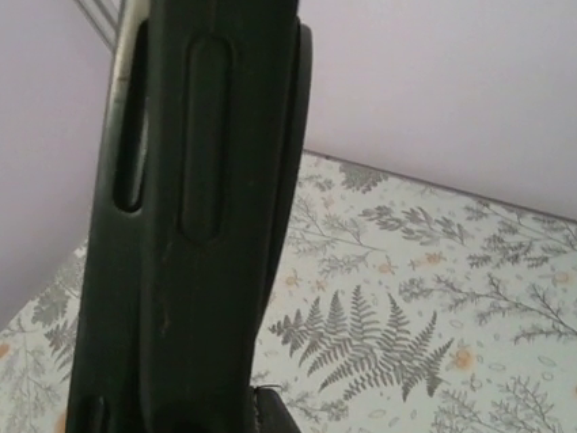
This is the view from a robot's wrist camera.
The distance from the camera to the spot at pixel [508, 293] is forty-seven centimetres.
The camera sees the spot at pixel [350, 405] at a depth of forty-six centimetres.
Checking the spot at pixel [561, 323] against the spot at pixel [15, 276], the one with less depth is the spot at pixel [561, 323].
Between the spot at pixel [503, 395] and the spot at pixel [402, 303], the one lying at greater depth is the spot at pixel [402, 303].
The direct distance between the spot at pixel [15, 276] and the spot at pixel [402, 303] works out to fifty-one centimetres.
The camera's distance to the spot at pixel [387, 11] comes out to forty-three centimetres.
